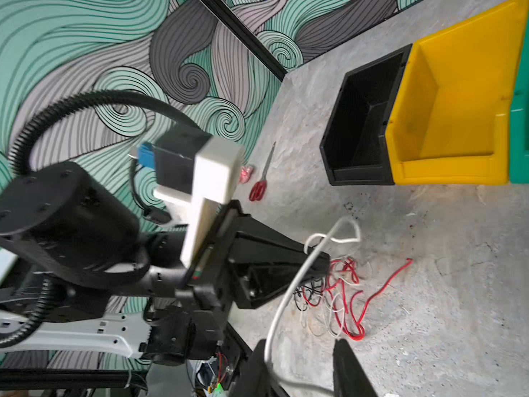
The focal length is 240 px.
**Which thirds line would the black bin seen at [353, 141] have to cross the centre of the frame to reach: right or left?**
left

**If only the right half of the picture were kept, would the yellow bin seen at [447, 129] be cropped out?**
no

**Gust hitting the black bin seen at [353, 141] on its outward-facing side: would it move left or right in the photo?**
left

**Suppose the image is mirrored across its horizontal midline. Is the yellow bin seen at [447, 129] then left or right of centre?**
right

